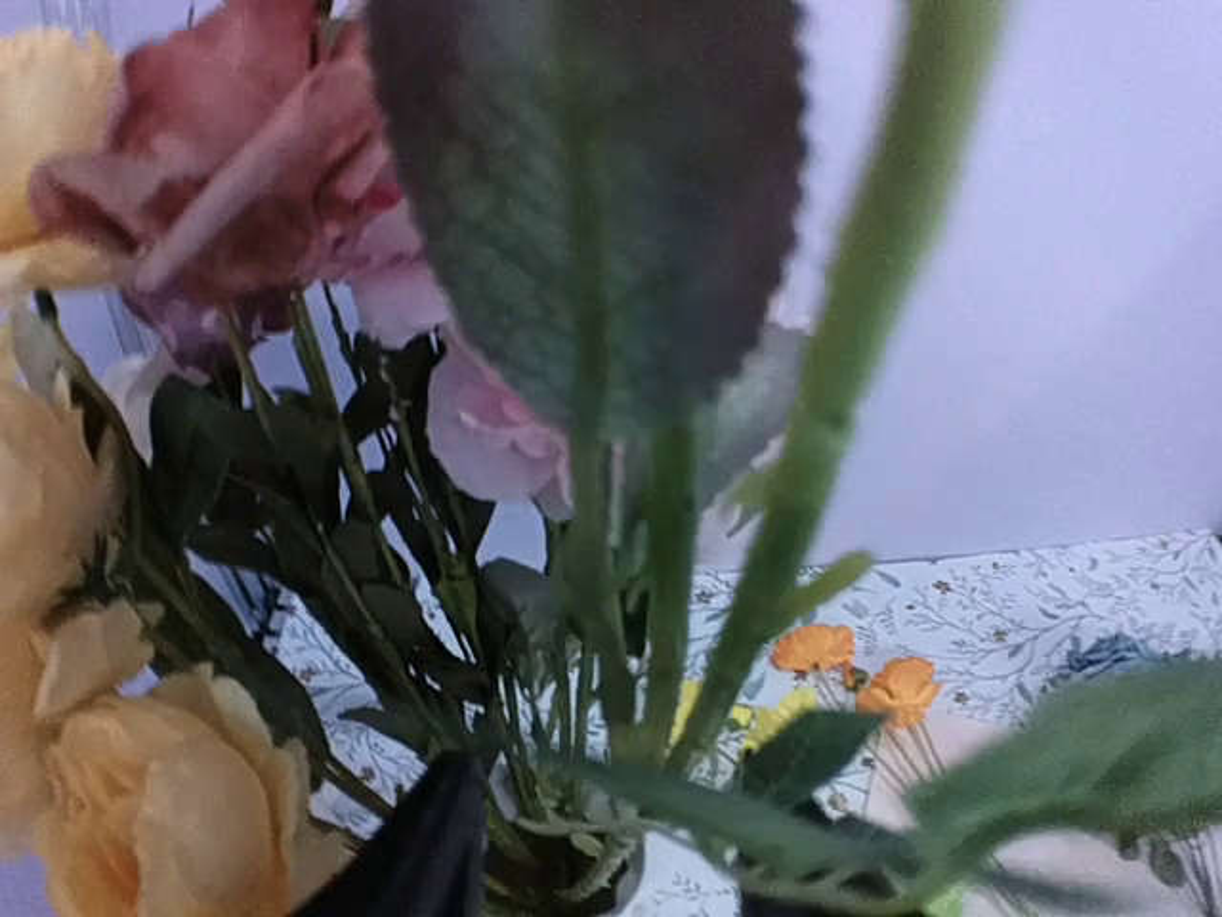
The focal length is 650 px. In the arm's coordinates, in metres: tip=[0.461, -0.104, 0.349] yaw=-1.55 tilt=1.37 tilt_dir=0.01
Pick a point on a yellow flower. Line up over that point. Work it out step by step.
Yellow flower: at (176, 816)
Spot straight below the gripper: below the picture
Error right in the picture ≈ -0.057 m
Error up in the picture ≈ -0.022 m (as if seen from straight overhead; perspective puts the point's pixel above the landing spot)
Picture right, in the arm's axes = (cos(yaw), sin(yaw)) = (cos(-1.55), sin(-1.55)) = (0.021, -1.000)
Picture up, in the arm's axes = (-sin(yaw), cos(yaw)) = (1.000, 0.021)
Move = error right × picture right + error up × picture up = -0.057 × (0.021, -1.000) + (-0.022) × (1.000, 0.021) = (-0.023, 0.057) m
Goal = tip + move = (0.461, -0.104) + (-0.023, 0.057) = (0.438, -0.047) m
Distance to move = √((-0.023)² + 0.057²) = 0.061 m
Lined up before moving (within 0.02 m)? 0.061 ≥ 0.02, so no
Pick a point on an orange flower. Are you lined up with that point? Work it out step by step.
Orange flower: at (902, 692)
Spot straight below the gripper: below the picture
Error right in the picture ≈ 0.238 m
Error up in the picture ≈ 0.192 m
Picture right, in the arm's axes = (cos(yaw), sin(yaw)) = (cos(-1.55), sin(-1.55)) = (0.021, -1.000)
Picture up, in the arm's axes = (-sin(yaw), cos(yaw)) = (1.000, 0.021)
Move = error right × picture right + error up × picture up = 0.238 × (0.021, -1.000) + 0.192 × (1.000, 0.021) = (0.197, -0.234) m
Goal = tip + move = (0.461, -0.104) + (0.197, -0.234) = (0.658, -0.338) m
Distance to move = √(0.197² + (-0.234)²) = 0.306 m
Lined up (within 0.02 m)? 0.306 ≥ 0.02, so no
